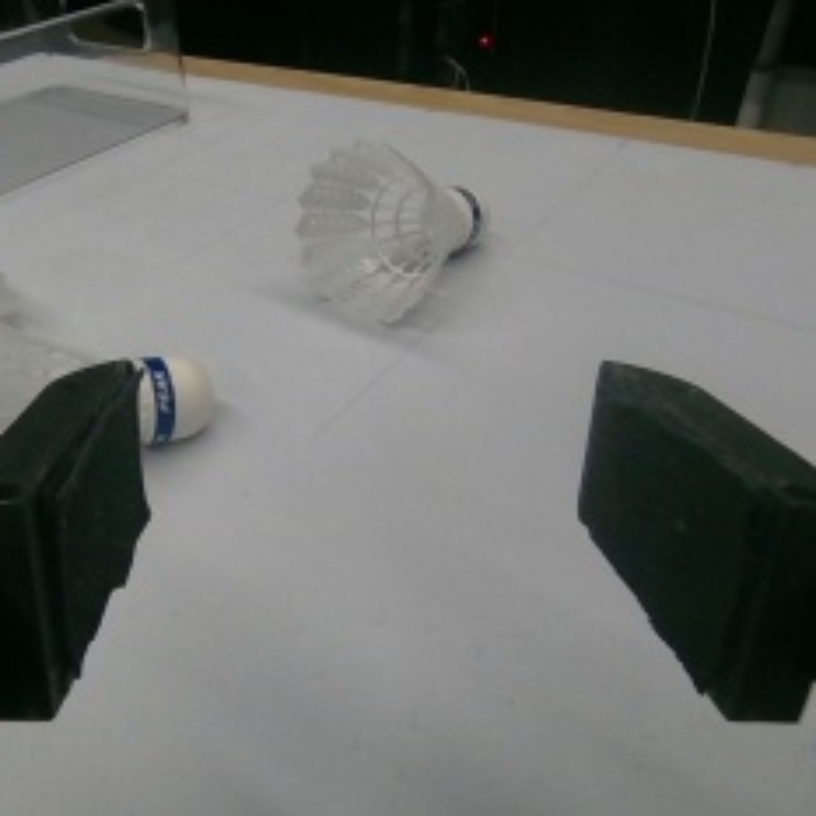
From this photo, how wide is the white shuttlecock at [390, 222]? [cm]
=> About 5.8 centimetres.
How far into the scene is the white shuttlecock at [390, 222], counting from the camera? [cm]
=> 27.9 centimetres, roughly.
